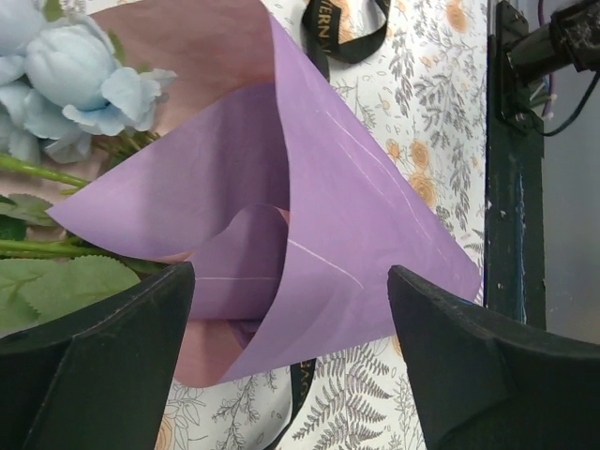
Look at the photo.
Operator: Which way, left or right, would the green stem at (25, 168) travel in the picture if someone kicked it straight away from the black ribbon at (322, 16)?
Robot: left
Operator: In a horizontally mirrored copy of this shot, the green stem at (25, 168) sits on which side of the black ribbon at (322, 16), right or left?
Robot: right
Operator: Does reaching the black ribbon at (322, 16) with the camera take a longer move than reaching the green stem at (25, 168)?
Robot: yes
